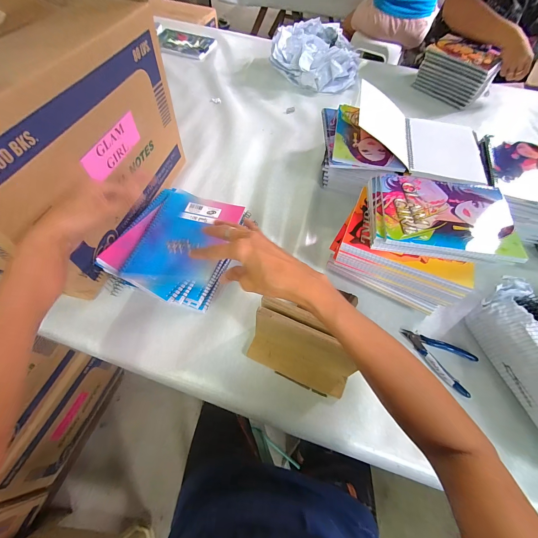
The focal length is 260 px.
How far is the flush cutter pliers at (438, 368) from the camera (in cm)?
43.3
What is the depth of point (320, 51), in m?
0.82
